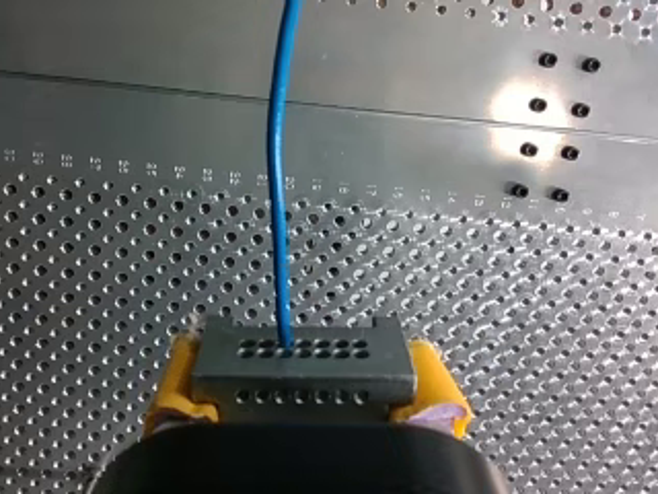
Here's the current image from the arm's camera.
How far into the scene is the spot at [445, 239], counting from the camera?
0.468 metres.
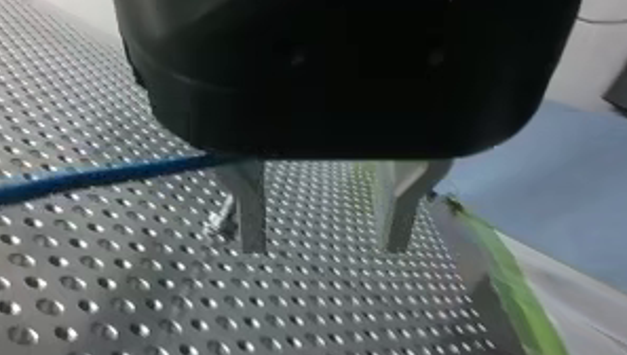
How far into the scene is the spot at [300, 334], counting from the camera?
0.277 metres.
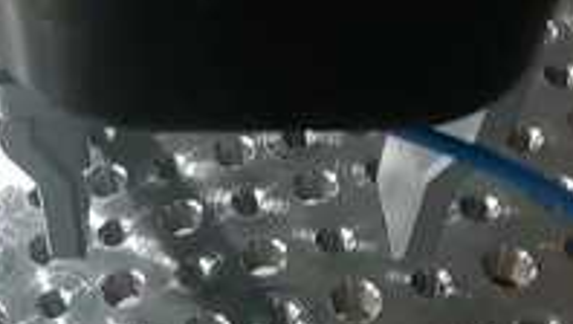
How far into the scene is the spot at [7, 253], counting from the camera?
0.177 metres.
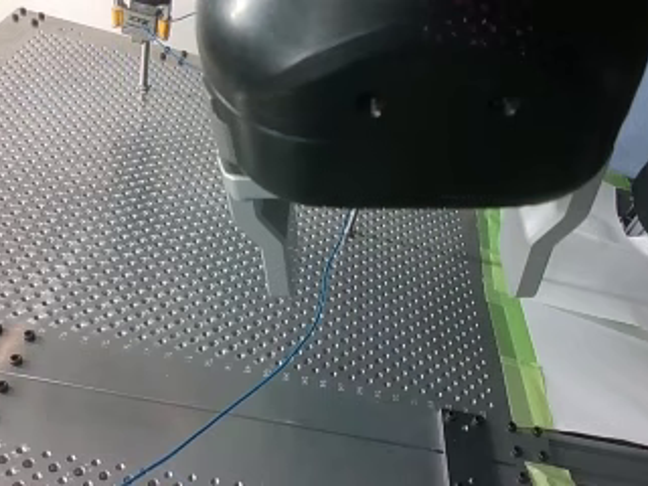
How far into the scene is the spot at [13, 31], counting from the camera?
1.019 metres.
